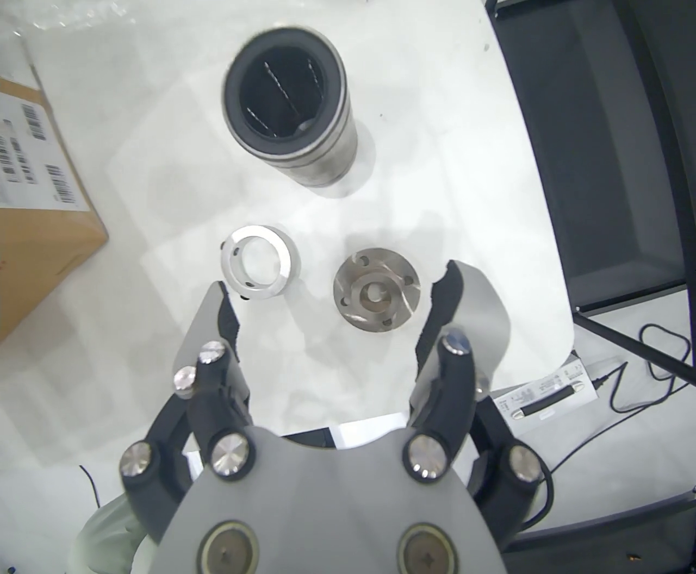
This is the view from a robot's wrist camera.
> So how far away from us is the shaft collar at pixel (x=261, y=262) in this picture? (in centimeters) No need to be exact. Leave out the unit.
19
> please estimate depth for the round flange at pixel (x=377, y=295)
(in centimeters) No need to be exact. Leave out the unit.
18
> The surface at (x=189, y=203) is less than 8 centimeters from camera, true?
no
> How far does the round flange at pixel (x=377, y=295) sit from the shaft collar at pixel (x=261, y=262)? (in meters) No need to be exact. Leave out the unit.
0.09
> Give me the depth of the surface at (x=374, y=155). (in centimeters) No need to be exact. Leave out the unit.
16
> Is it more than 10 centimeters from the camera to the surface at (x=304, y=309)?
yes
